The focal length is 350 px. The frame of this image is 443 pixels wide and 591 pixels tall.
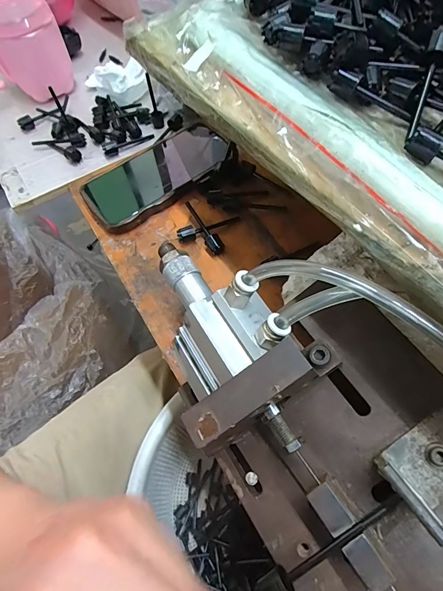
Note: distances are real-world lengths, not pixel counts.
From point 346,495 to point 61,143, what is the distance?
45.7 centimetres

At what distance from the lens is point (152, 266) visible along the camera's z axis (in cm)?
33.4

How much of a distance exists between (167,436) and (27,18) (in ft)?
1.709

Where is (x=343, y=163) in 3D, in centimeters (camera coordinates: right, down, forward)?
(6.2, -6.8, 17.8)

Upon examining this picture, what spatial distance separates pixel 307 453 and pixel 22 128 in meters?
0.494

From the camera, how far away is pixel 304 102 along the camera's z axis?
0.195 m

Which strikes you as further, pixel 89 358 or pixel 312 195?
pixel 89 358

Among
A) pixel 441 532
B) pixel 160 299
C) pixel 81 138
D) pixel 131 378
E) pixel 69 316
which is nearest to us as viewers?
pixel 441 532

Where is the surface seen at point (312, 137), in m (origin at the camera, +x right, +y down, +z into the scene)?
(0.050, -0.087, 0.190)

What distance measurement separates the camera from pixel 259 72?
0.713 feet

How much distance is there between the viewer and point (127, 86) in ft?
1.439

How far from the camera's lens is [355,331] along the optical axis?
9.13 inches

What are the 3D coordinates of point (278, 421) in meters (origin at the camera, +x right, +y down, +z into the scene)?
(0.033, 0.072, 0.199)

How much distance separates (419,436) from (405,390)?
1.06 inches

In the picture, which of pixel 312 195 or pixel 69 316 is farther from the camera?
pixel 69 316

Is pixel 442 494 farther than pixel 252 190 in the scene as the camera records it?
No

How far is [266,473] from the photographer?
22.5 centimetres

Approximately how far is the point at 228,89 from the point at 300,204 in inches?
5.82

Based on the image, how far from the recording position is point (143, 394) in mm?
452

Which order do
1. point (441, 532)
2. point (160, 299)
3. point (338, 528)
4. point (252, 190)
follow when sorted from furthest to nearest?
point (252, 190) → point (160, 299) → point (338, 528) → point (441, 532)

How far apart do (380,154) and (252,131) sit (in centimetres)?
8.1

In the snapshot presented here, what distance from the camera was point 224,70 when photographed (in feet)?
0.767

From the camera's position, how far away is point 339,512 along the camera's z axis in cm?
17.9
